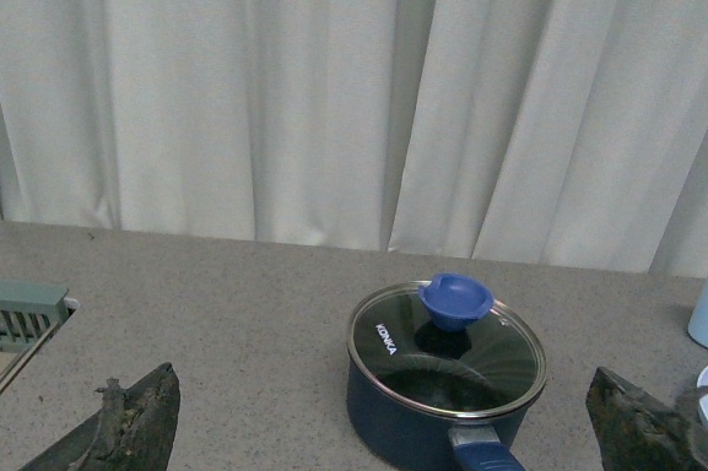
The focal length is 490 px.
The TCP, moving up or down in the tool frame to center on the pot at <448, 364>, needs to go 0.18 metres down.
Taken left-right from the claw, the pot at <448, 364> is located 0.08 metres right.
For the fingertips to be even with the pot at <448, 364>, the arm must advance 0.23 metres.
